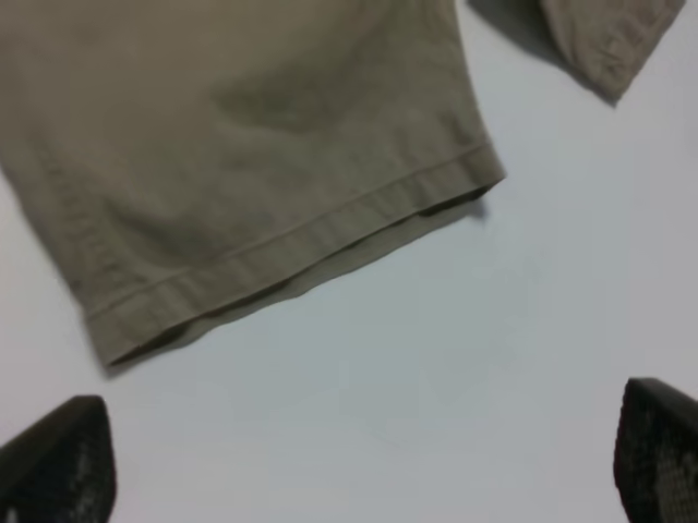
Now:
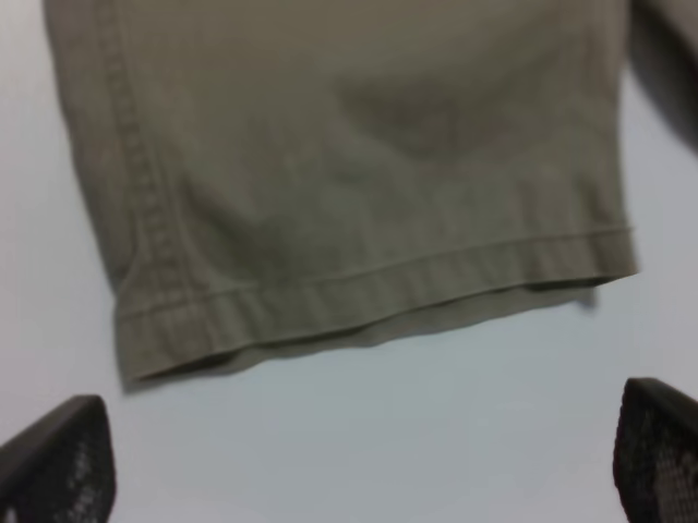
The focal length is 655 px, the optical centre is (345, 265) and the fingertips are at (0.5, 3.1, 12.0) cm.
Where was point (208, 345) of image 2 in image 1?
[160, 324]
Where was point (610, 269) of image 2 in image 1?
[482, 180]
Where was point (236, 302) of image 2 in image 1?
[174, 285]
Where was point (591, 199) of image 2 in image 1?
[454, 127]
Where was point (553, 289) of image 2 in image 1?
[443, 209]
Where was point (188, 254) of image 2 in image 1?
[125, 257]
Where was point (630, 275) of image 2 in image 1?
[502, 179]
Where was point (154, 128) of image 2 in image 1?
[73, 168]
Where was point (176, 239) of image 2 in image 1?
[113, 248]
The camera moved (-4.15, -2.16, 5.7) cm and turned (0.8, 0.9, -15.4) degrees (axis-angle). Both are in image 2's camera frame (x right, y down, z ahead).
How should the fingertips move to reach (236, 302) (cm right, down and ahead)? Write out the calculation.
Same point in image 1: (174, 285)
Lens distortion: small
Without the rotation = (174, 285) rotated by (-0.8, -0.9, 15.4) degrees = (163, 246)
Parallax in x = 163 - 236 = -73 px
Pixels from centre = 163 - 345 = -182 px
Depth = (focal length * move right - pixels from centre * move ahead) / parallax = (655 * (-4.15) - (-182) * 5.7) / (-73) = (-2718.25 - (-1037.4)) / (-73) = -1680.85 / (-73) = 23.0 cm
Right of the camera = (x - centre x) * depth / focal length = (236 - 345) * 23.0 / 655 = -3.8 cm
Down from the camera = (y - centre y) * depth / focal length = (302 - 265) * 23.0 / 655 = 1.3 cm
Offset = (right, down, depth) - fingertips = (-3.8, 1.3, 23.0) - (0.5, 3.1, 12.0) = (-4.3, -1.8, 11.0) cm
Between the fingers? no
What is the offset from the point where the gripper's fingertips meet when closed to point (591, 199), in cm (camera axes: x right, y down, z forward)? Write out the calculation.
Same point in image 1: (454, 127)
Lens distortion: small
Without the rotation = (454, 127) rotated by (-0.8, -0.9, 15.4) degrees = (475, 169)
Parallax in x = 475 - 591 = -116 px
Pixels from centre = 475 - 345 = 130 px
Depth = (focal length * move right - pixels from centre * move ahead) / parallax = (655 * (-4.15) - 130 * 5.7) / (-116) = (-2718.25 - 741) / (-116) = -3459.25 / (-116) = 29.8 cm
Right of the camera = (x - centre x) * depth / focal length = (591 - 345) * 29.8 / 655 = 11.2 cm
Down from the camera = (y - centre y) * depth / focal length = (199 - 265) * 29.8 / 655 = -3.0 cm
Offset = (right, down, depth) - fingertips = (11.2, -3.0, 29.8) - (0.5, 3.1, 12.0) = (10.7, -6.1, 17.8) cm
Between the fingers? no
